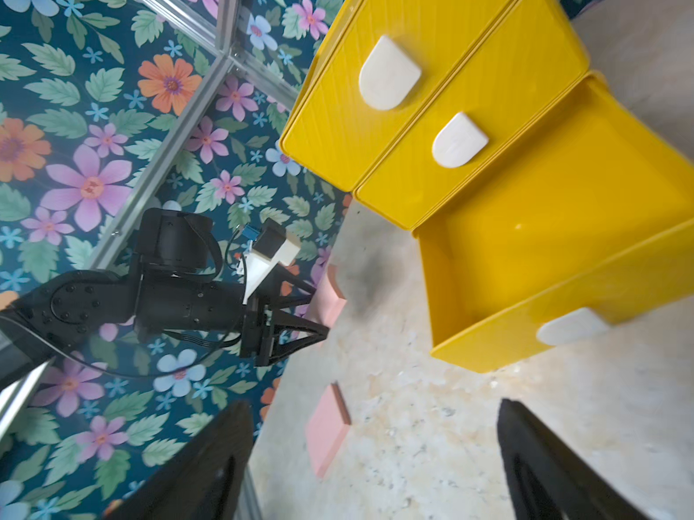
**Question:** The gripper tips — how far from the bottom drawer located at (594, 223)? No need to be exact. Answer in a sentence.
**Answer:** Right now, the bottom drawer located at (594, 223) is 9 inches from the gripper tips.

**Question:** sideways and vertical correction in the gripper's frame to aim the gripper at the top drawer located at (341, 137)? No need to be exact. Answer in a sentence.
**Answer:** To center the top drawer located at (341, 137) on the tool axis, the gripper moves 1 inch to the left and 2 inches up.

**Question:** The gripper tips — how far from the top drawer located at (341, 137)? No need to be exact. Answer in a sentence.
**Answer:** Right now, the top drawer located at (341, 137) is 8 inches from the gripper tips.

